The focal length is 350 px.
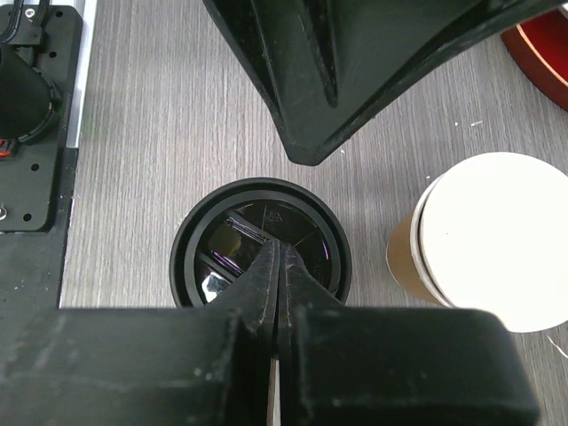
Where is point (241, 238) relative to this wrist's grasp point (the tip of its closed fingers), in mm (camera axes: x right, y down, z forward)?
(-17, -6, 13)

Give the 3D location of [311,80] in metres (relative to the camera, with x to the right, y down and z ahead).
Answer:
(0.008, -0.039, 0.103)

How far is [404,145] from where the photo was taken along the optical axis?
11.37 inches

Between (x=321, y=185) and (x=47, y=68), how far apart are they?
25.2 centimetres

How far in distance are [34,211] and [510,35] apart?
1.372 feet

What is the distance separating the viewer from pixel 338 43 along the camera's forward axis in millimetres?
91

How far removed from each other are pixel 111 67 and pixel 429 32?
0.988 ft

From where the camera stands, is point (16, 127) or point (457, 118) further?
point (457, 118)

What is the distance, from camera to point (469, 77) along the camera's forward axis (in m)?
0.30

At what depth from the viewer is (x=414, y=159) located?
0.29 metres

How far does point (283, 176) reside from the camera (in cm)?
28.1

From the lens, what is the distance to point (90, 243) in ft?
0.88

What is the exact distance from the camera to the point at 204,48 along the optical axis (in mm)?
306

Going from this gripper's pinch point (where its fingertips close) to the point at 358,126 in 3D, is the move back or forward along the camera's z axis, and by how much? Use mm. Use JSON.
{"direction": "back", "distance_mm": 40}

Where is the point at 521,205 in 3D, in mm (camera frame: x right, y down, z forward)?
(116, -3, 169)

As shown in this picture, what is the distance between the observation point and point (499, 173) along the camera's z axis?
0.565 feet

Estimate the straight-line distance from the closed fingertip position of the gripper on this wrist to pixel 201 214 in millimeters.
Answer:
43

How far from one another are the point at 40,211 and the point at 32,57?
0.14m

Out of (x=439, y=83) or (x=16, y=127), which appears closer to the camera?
(x=16, y=127)

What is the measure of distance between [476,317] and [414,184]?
0.864 feet

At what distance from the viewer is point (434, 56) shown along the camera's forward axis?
76 mm

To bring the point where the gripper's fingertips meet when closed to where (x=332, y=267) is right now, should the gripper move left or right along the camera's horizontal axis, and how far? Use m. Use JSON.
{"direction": "right", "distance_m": 0.025}

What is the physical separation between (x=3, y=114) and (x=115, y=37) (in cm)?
11.9

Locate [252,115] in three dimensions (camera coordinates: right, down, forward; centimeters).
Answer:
(-2.8, -8.1, 29.2)

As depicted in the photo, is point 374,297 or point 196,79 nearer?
point 374,297
